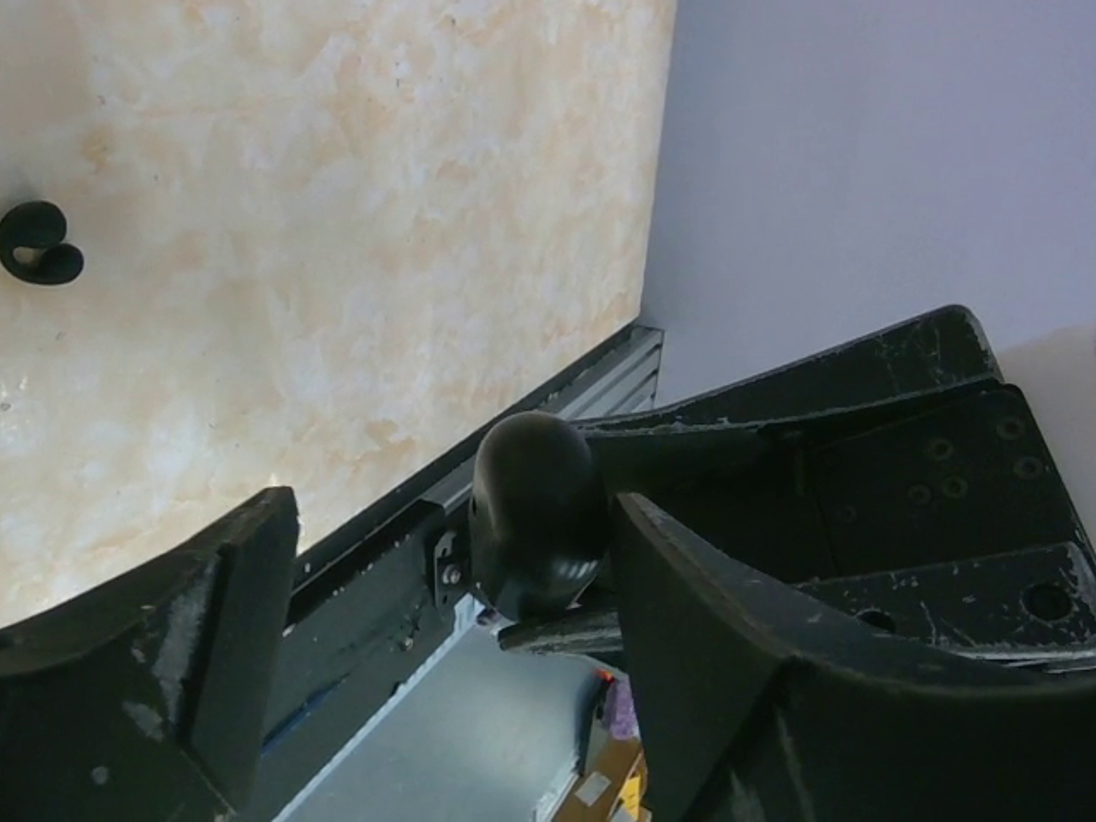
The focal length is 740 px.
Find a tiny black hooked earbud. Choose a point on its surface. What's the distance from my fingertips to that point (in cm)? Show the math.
Where the fingertips would meet: at (445, 507), depth ≈ 14.9 cm
Tiny black hooked earbud: at (31, 226), depth ≈ 22.2 cm
Ahead = object depth − fingertip depth = 22.2 − 14.9 = 7.3 cm
Right of the fingertips ≈ -12.5 cm
Down from the fingertips ≈ -7.5 cm
Straight-line distance = √(ahead² + right² + down²) = √(7.3² + (-12.5)² + (-7.5)²) = 16.3 cm
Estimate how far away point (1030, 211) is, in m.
0.555
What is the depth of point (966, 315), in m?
0.177
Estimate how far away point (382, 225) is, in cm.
36.9
